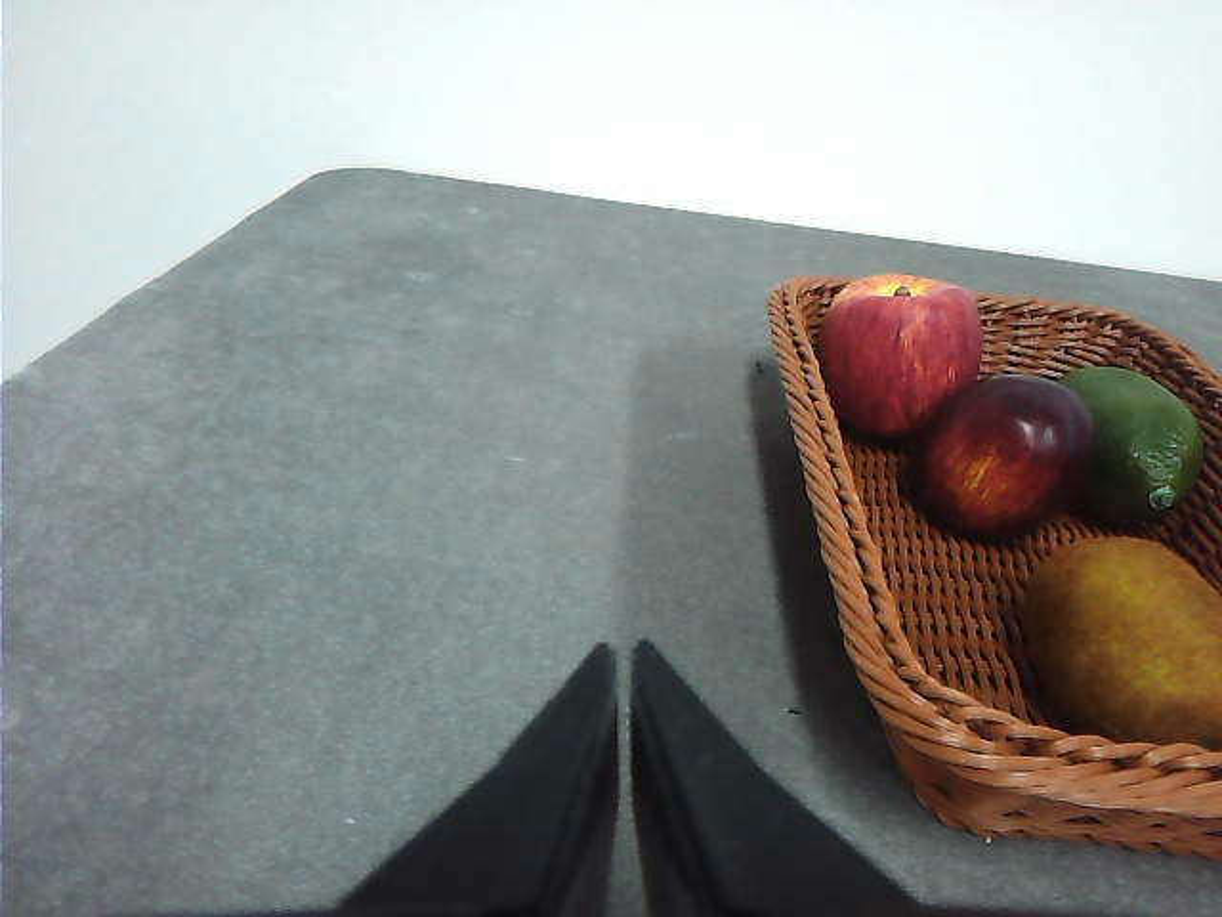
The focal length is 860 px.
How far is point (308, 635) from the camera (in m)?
0.274
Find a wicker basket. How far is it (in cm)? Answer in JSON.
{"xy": [896, 652], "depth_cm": 21.0}
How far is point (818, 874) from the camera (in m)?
0.071
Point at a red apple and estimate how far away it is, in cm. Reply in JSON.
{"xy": [900, 348], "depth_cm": 35.9}
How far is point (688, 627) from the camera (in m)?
0.297
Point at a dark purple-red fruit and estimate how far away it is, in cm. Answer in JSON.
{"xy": [1003, 453], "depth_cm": 31.6}
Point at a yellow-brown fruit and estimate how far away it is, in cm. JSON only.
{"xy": [1121, 640], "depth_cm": 24.4}
